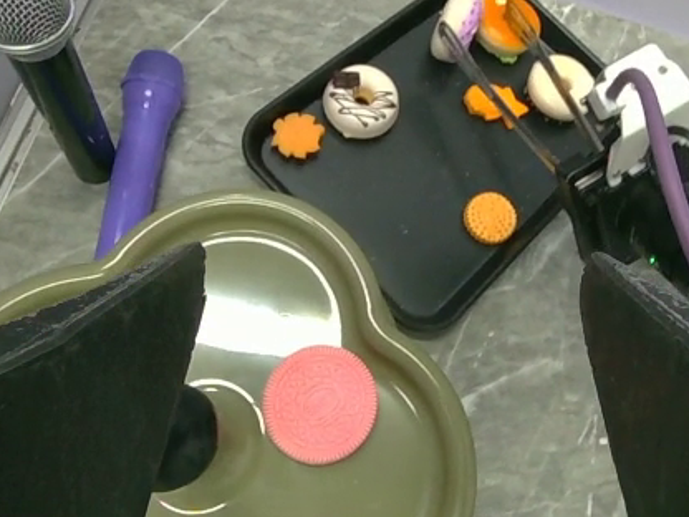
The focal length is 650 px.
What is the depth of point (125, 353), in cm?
11.0
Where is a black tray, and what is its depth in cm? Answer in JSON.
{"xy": [398, 189], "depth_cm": 58.1}
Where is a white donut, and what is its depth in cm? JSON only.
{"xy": [361, 111], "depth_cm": 56.9}
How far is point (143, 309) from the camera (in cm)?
11.7
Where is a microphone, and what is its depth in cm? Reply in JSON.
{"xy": [19, 9], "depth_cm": 32.9}
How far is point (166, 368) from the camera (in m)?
0.128
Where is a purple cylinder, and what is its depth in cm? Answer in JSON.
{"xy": [151, 86], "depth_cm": 51.6}
